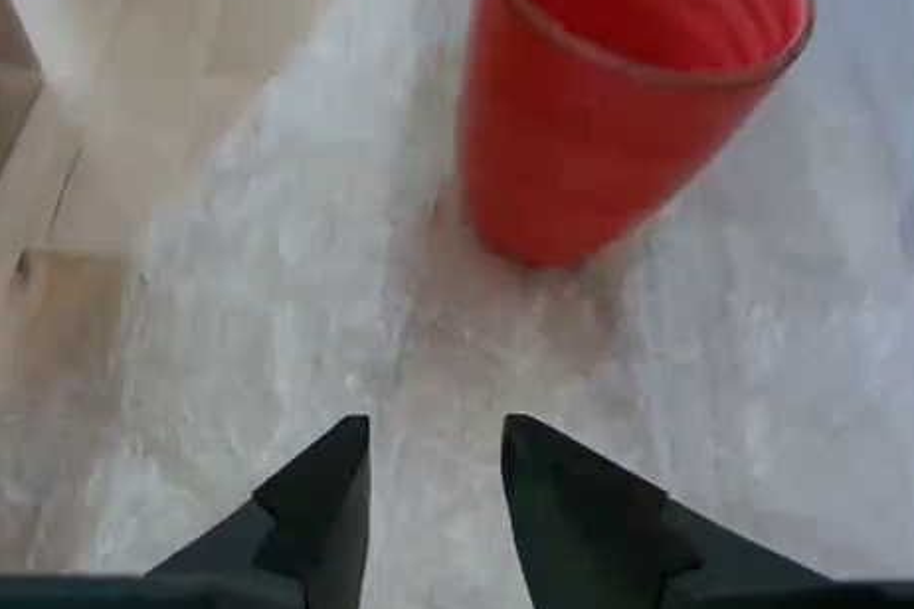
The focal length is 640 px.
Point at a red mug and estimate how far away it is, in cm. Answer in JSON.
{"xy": [632, 115], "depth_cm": 17.0}
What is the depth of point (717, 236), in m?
0.264
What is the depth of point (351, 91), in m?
0.282
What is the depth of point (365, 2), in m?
0.308
